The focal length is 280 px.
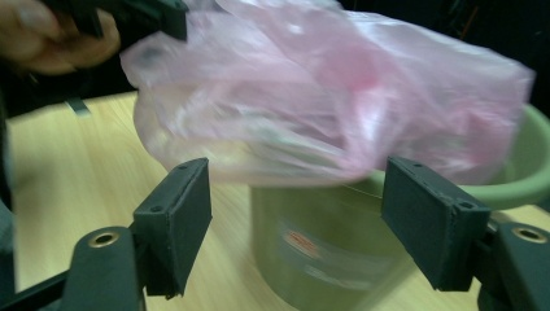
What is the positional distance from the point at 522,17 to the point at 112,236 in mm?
1848

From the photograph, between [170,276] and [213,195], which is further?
[213,195]

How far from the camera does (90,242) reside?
0.060 metres

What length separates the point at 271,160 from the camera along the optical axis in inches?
5.45

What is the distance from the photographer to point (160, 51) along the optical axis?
17.2cm

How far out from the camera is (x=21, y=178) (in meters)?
0.352

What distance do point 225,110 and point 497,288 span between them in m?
0.130

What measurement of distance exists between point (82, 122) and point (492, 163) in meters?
0.528

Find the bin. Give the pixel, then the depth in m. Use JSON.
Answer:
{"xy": [311, 246], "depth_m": 0.190}

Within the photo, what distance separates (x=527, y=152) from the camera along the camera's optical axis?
0.179 m

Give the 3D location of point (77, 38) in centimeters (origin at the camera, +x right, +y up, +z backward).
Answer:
(-14.1, 8.4, -20.0)

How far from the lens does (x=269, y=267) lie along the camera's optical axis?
0.258 meters

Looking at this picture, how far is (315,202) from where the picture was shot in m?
0.165

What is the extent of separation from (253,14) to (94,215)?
0.291 meters

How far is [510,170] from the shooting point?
7.21 inches

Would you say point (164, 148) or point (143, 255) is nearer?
point (143, 255)

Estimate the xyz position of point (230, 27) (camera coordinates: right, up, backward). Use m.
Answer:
(-0.026, 0.077, -0.169)

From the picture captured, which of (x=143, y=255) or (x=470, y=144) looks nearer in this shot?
(x=143, y=255)
